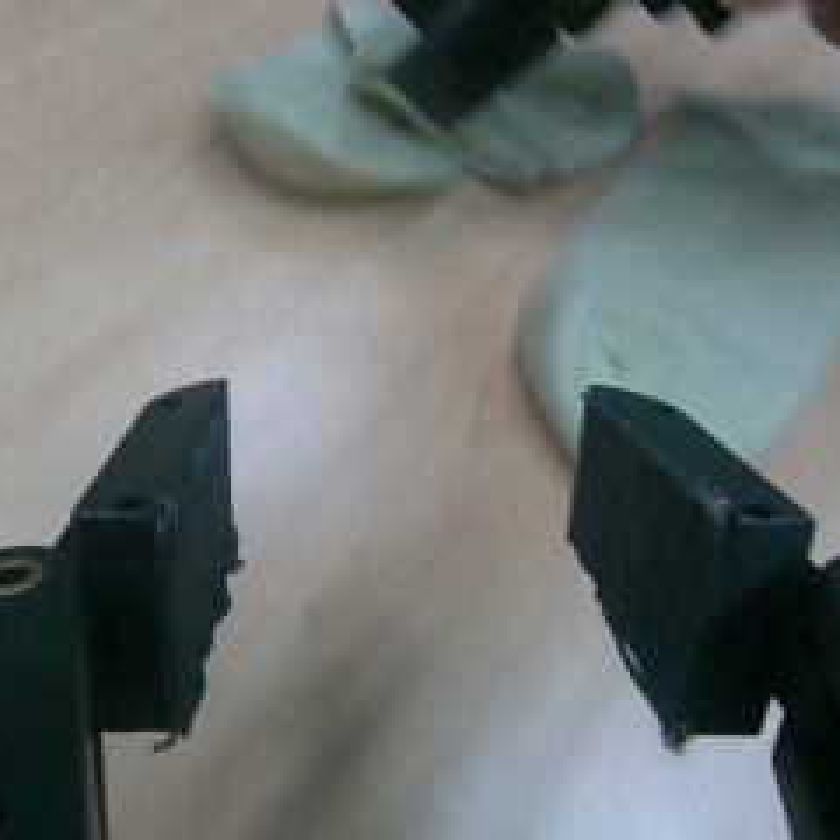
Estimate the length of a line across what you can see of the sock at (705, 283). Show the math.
Physical size ≈ 8.0 cm
Edges: (607, 200), (818, 378)
Apparent size = √((818 - 607)² + (378 - 200)²) = 276 px
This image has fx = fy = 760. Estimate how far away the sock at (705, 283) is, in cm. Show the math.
Depth = focal length × physical size / apparent size = 760 × 8.0 / 276 = 22.0 cm
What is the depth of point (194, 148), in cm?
22.9
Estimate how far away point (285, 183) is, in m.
0.224
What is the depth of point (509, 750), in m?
0.137
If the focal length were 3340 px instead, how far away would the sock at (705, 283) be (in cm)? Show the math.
Depth = focal length × physical size / apparent size = 3340 × 8.0 / 276 = 96.8 cm
